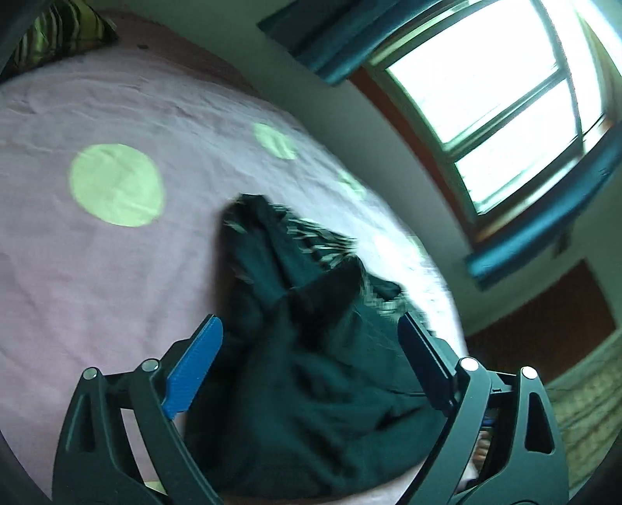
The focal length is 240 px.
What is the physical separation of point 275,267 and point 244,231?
0.046 m

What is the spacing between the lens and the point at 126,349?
0.108 m

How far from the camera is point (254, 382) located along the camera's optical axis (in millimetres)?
145

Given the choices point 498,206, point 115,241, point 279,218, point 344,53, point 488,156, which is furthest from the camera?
point 498,206

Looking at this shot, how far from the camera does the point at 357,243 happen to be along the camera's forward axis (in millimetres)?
467

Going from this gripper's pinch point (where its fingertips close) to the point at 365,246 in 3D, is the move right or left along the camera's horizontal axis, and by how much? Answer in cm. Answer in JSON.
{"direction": "right", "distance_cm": 11.7}

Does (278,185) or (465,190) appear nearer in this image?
(278,185)

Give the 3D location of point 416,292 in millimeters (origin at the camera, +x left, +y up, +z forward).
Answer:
(-287, -110, 599)

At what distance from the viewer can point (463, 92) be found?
0.672 metres

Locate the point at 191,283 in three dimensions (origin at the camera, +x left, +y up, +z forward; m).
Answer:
(0.097, -0.026, 0.178)

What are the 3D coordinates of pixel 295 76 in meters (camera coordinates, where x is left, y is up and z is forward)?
(0.043, 0.529, 0.582)

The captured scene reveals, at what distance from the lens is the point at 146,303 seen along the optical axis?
0.138 metres

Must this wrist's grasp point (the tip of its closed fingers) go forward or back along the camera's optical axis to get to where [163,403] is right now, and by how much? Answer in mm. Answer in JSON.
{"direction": "back", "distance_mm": 78}

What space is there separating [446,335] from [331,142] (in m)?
0.735

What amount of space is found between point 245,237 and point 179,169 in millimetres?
114

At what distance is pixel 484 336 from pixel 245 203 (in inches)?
102.96

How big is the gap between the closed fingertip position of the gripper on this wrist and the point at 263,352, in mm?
58

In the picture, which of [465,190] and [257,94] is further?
[465,190]

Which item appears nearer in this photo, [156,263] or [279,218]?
[156,263]

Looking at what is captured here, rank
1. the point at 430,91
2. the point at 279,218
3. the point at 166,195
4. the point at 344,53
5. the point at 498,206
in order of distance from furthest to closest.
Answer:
the point at 498,206, the point at 430,91, the point at 344,53, the point at 279,218, the point at 166,195

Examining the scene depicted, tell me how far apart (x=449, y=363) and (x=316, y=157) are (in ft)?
1.782

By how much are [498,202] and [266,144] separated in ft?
4.295

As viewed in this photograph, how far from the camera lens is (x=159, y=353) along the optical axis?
0.127m

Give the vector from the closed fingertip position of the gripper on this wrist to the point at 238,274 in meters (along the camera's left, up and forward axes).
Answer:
(0.060, 0.016, 0.064)

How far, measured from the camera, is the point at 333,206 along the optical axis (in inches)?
18.72

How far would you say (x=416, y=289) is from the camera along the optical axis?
61.2 cm

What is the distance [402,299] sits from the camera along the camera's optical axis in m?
0.456
